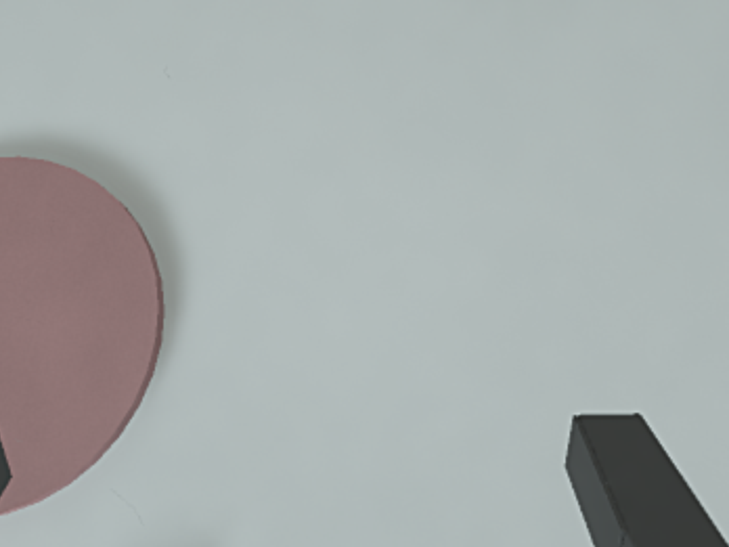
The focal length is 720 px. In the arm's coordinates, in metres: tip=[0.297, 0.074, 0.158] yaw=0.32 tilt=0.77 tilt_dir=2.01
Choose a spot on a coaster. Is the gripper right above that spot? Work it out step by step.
Coaster: pixel (1, 321)
Where the gripper would land if it went straight down: (355, 459)
Offset right in the picture ≈ -0.088 m
Offset up in the picture ≈ 0.036 m
Picture right, in the arm's axes = (cos(yaw), sin(yaw)) = (cos(0.32), sin(0.32)) = (0.949, 0.315)
Picture up, in the arm's axes = (-sin(yaw), cos(yaw)) = (-0.315, 0.949)
Move = offset right × picture right + offset up × picture up = -0.088 × (0.949, 0.315) + 0.036 × (-0.315, 0.949) = (-0.095, 0.006) m
New position = tip + move = (0.297, 0.074) + (-0.095, 0.006) = (0.202, 0.080) m
Distance to move = √((-0.095)² + 0.006²) = 0.095 m
Lined up (within 0.02 m)? 0.095 ≥ 0.02, so no
